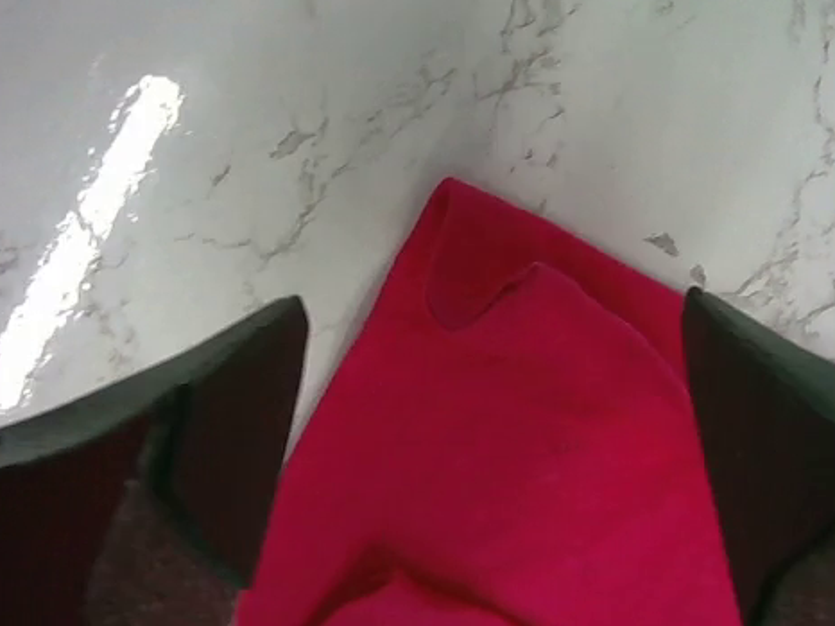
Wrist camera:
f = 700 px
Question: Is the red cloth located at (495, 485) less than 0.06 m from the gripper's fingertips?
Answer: no

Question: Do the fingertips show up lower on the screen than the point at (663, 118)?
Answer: yes

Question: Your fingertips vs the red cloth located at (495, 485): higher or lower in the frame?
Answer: higher

